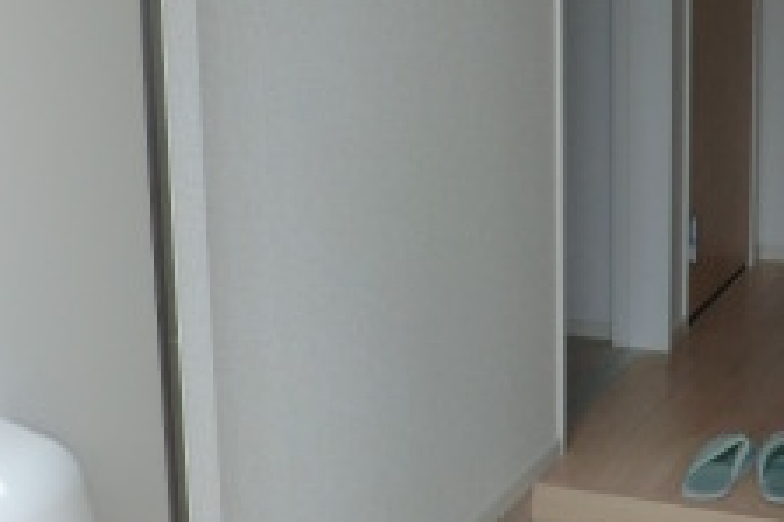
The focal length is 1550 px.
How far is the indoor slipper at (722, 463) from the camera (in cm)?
283.0
